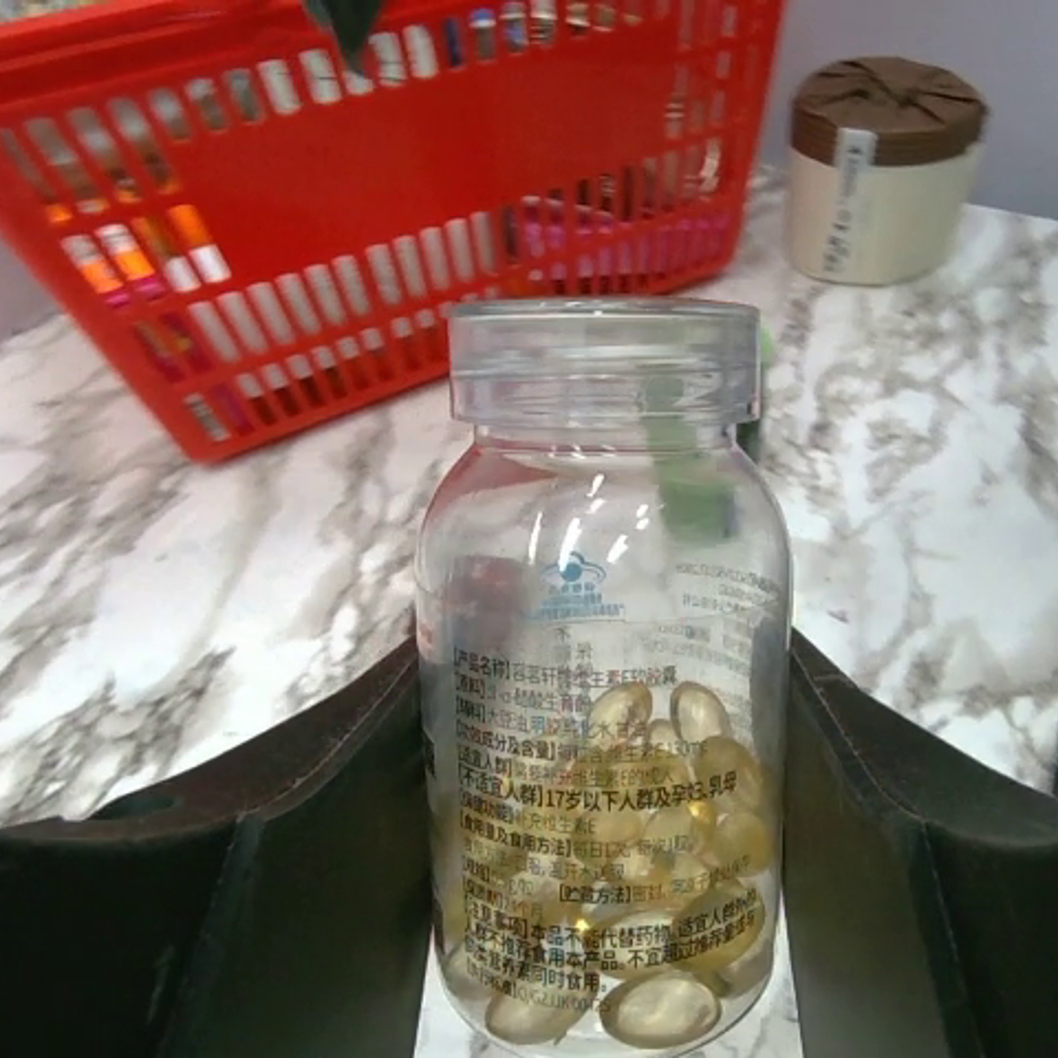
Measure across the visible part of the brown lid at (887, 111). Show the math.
Real size ≈ 11.9 cm
Endpoints: (794, 111), (986, 111)
Apparent size = 986 − 794 = 192 px
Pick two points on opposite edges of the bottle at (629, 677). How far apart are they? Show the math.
Real size ≈ 4.7 cm
Endpoints: (422, 677), (785, 677)
Apparent size = 785 − 422 = 363 px
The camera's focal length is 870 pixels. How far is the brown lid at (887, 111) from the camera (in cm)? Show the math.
Distance = focal length × real size ÷ apparent size = 870 × 11.9 ÷ 192 = 53.9 cm
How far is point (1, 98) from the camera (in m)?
0.317
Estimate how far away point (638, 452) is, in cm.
9.8
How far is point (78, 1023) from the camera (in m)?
0.055
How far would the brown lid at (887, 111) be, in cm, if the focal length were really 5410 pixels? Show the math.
Distance = focal length × real size ÷ apparent size = 5410 × 11.9 ÷ 192 = 335.3 cm
